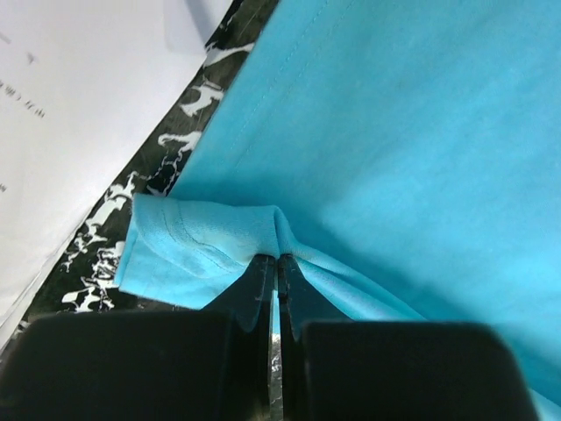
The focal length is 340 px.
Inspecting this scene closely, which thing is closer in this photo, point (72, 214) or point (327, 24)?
point (327, 24)

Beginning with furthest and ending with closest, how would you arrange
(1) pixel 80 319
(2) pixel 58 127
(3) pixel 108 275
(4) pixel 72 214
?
(3) pixel 108 275, (4) pixel 72 214, (2) pixel 58 127, (1) pixel 80 319

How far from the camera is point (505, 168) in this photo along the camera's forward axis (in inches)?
5.31

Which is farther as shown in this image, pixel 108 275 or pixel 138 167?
pixel 108 275

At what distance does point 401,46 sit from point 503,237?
0.10 m

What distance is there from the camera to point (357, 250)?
16.4 cm

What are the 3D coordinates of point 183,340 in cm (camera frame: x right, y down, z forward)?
(-1.2, 1.5, 4.0)

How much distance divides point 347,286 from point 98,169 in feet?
0.40

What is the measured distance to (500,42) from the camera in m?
0.11

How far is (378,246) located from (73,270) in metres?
0.17

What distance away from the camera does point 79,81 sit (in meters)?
0.11

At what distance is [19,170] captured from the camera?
5.53 inches

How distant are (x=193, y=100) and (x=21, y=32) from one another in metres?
0.05

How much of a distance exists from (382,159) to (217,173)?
66 mm

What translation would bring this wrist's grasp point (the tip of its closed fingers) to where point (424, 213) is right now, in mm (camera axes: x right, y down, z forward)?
(65, -19, 1)

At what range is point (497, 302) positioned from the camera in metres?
0.19

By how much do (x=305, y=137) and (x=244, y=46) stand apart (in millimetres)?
38

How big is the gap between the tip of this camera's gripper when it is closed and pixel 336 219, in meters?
0.03

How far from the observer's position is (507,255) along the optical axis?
0.16 metres

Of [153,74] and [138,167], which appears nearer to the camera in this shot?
[153,74]

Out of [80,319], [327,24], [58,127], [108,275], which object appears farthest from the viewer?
[108,275]

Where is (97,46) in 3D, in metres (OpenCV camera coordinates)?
(-0.057, -0.052, 0.105)

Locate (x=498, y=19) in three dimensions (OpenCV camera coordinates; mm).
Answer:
(66, -59, 103)

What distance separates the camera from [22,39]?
10.7 cm

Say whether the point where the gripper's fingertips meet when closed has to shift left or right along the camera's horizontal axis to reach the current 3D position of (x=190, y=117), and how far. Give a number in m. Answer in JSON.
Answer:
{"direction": "left", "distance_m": 0.032}

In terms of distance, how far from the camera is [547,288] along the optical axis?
175 mm

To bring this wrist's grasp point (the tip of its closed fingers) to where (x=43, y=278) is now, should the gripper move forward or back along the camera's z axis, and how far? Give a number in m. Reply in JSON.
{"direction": "forward", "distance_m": 0.032}
